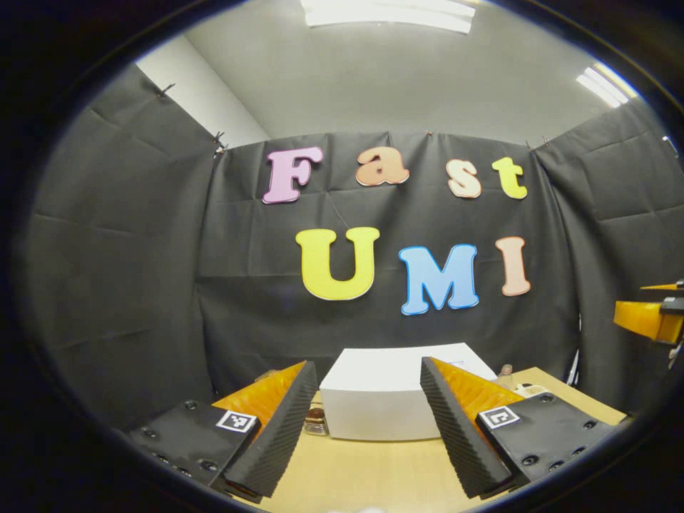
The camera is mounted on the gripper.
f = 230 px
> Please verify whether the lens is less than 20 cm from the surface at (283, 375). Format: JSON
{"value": true}
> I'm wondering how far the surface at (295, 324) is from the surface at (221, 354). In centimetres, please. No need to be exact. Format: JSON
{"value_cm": 43}
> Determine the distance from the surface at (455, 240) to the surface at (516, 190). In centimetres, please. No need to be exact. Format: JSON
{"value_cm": 59}
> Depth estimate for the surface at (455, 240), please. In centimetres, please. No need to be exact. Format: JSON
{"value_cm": 96}
